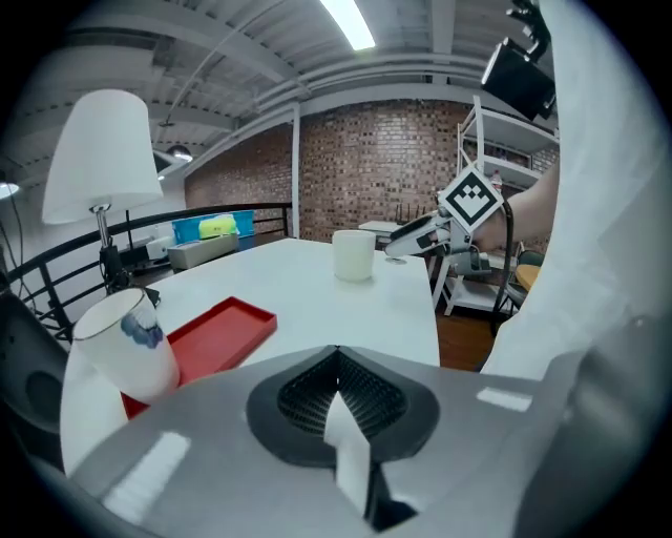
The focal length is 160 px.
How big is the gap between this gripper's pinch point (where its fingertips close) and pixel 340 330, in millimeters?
94

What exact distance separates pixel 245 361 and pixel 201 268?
38.8 centimetres

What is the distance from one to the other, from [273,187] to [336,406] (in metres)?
3.075

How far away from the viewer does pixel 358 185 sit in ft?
6.434

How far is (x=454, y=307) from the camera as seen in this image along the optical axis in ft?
4.821

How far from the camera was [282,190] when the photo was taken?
2469mm

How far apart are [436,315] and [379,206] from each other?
4.756ft

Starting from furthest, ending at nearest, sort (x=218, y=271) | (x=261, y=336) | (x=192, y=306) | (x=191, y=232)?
(x=191, y=232)
(x=218, y=271)
(x=192, y=306)
(x=261, y=336)

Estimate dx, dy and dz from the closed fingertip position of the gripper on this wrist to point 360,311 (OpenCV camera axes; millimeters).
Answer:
(30, 14, 129)

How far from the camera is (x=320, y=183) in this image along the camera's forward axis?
2159 millimetres

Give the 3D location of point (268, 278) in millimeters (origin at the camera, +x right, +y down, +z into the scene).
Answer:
(-151, 24, 337)

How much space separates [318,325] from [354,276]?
14.7 centimetres

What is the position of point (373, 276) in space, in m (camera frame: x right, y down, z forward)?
(0.086, 0.020, 0.360)

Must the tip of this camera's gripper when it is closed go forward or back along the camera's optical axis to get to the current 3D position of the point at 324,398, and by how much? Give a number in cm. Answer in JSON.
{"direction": "back", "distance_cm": 2.3}

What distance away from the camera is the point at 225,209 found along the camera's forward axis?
142.2 cm

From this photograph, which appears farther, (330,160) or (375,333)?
(330,160)

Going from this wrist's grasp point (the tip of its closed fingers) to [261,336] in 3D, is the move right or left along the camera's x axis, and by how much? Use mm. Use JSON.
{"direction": "left", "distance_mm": 96}

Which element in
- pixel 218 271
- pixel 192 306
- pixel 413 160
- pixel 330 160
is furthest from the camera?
pixel 330 160

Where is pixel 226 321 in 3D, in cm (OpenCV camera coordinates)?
(-15.8, 7.6, 19.6)

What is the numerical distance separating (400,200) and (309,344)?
2056 millimetres

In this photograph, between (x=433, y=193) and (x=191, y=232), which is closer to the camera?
(x=191, y=232)

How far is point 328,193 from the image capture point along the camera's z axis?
217.0 centimetres

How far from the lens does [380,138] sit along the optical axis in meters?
1.628

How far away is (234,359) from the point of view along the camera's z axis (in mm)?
135

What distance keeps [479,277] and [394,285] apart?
7.085ft

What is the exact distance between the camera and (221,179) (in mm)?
3077
